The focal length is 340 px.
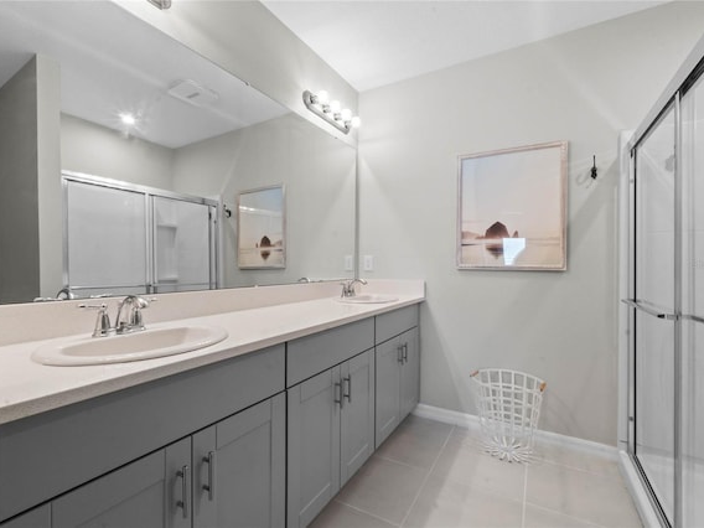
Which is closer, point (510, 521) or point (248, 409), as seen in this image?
point (248, 409)

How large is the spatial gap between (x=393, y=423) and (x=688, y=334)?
4.51 feet

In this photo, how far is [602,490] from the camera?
5.46 ft

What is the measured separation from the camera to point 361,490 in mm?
1628

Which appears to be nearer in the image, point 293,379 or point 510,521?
point 293,379

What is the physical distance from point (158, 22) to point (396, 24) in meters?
1.27

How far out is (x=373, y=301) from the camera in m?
2.12

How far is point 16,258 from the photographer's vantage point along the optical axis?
0.96 m

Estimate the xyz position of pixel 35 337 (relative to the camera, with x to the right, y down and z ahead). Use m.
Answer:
(-0.95, 0.22, 0.99)

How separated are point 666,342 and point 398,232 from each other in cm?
152

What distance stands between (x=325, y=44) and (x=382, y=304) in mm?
1651

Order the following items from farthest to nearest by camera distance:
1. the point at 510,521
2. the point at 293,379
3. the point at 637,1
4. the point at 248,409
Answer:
the point at 637,1
the point at 510,521
the point at 293,379
the point at 248,409

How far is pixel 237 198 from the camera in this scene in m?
1.68

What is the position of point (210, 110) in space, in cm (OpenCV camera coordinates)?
(-66, -71, 156)

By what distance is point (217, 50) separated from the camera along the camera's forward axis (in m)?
1.58

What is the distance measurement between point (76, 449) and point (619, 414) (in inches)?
93.5

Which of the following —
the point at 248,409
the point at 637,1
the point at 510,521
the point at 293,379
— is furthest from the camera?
the point at 637,1

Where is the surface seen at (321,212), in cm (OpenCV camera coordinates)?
(-21, -35, 234)

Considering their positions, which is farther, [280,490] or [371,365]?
[371,365]

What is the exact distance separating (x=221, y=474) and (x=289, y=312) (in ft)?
2.63

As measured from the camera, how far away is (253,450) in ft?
3.36

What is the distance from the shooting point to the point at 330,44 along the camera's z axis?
7.02ft

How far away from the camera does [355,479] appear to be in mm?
1712
